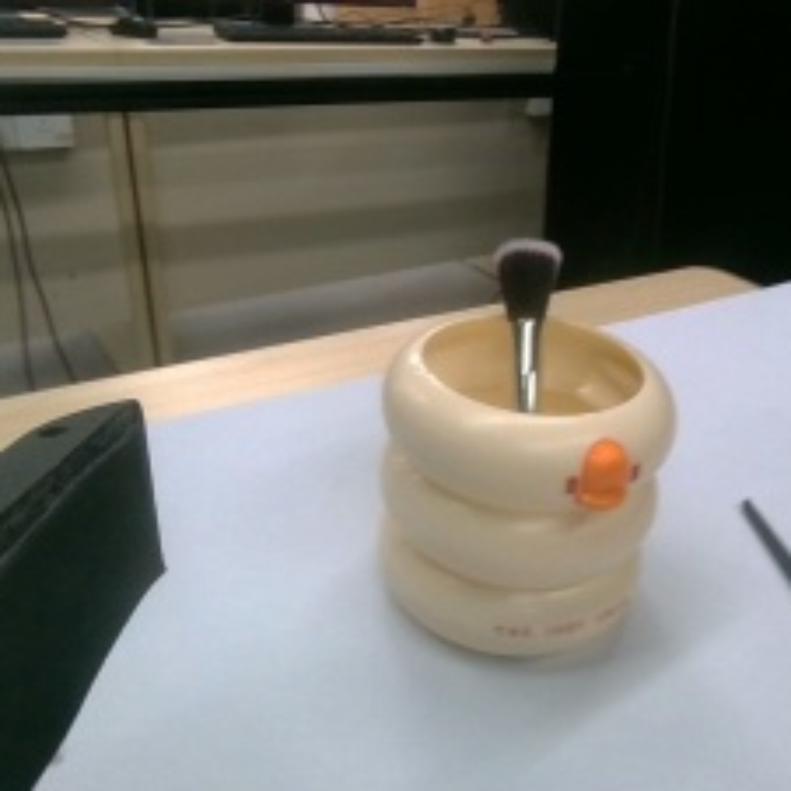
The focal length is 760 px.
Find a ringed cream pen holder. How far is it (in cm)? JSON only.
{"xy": [516, 491], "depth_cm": 22.9}
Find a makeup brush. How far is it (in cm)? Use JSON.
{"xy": [526, 257], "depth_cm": 28.1}
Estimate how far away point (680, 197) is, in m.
1.514
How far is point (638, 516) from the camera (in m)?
0.257
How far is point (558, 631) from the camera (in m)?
0.255
